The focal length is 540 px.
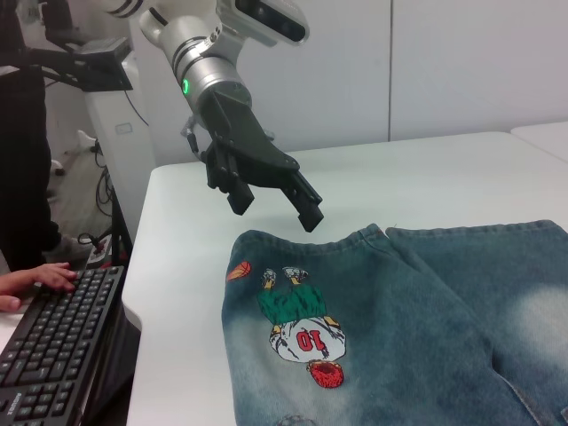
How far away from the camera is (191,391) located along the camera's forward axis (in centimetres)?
40.6

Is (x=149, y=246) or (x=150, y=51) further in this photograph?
(x=150, y=51)

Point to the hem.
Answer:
[291,246]

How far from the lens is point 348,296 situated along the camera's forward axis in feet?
1.601

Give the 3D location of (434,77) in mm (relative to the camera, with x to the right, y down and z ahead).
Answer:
(226, -214, 845)

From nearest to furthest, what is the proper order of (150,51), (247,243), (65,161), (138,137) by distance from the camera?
(247,243) < (150,51) < (138,137) < (65,161)

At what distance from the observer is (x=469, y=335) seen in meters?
0.420

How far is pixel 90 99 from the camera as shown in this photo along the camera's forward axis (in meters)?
1.436

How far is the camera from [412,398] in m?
0.375

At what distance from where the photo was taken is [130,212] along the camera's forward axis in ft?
5.224

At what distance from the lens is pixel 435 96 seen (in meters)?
0.860

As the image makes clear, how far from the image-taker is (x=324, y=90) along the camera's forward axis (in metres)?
0.833

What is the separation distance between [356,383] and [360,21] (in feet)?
1.873

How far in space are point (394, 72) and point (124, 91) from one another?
849 millimetres

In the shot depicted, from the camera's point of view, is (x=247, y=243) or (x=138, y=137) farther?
(x=138, y=137)

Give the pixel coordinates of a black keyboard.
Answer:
(53, 347)

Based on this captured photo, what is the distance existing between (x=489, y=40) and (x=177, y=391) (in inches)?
27.52

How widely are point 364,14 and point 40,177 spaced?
1.463m

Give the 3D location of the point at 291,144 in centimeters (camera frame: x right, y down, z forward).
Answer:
(0.3, -11.4, 86.9)
